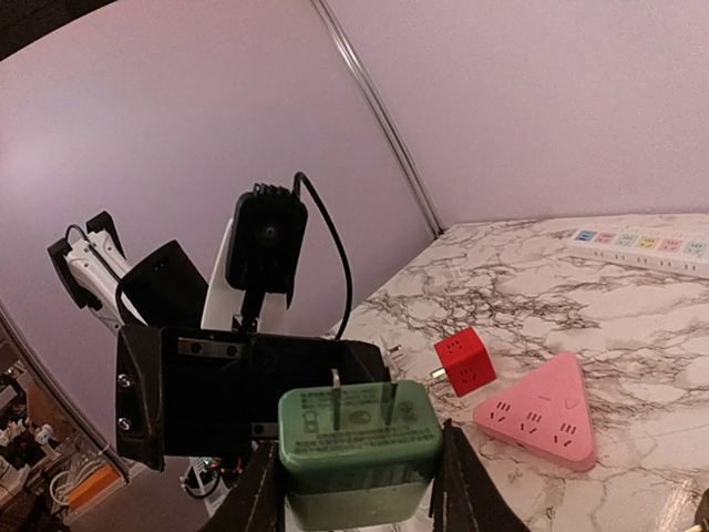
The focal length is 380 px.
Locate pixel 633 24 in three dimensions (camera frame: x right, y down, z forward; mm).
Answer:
(464, -385, 409)

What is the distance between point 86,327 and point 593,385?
2.837ft

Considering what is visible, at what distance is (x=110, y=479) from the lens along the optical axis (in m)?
0.636

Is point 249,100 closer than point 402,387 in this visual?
No

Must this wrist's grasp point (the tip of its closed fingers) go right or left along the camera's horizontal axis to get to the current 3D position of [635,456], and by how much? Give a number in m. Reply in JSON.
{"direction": "right", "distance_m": 0.273}

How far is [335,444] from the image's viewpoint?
0.082 metres

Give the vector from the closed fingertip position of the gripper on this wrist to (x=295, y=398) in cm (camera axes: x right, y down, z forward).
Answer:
(-1.4, -1.7, 0.2)

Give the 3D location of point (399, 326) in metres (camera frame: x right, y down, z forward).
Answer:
(0.101, 0.118, 0.708)

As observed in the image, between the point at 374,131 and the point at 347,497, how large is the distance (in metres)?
1.019

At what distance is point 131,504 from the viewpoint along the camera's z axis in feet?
1.799

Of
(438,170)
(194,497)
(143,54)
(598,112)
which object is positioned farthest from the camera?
(438,170)

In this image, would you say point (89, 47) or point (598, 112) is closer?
point (598, 112)

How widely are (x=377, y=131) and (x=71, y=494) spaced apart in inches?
48.39

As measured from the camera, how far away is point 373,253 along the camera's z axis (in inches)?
39.51

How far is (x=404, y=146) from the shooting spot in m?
1.028

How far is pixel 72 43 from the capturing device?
0.602 metres

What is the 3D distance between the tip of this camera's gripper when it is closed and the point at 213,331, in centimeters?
12.3

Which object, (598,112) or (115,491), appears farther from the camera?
(115,491)

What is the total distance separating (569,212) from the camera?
722 millimetres

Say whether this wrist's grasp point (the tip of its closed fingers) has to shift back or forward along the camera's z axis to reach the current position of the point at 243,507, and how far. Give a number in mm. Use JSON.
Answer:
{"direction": "back", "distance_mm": 31}

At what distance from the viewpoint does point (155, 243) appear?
0.731 metres

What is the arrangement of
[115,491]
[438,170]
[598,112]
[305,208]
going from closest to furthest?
[305,208] → [598,112] → [115,491] → [438,170]

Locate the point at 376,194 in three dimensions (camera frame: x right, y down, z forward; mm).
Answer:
(81, -184, 1008)

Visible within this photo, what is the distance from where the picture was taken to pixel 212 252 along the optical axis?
79.3 cm

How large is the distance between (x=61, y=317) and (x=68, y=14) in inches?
93.68

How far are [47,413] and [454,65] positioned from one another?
1.543 metres

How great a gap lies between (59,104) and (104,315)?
52.7 centimetres
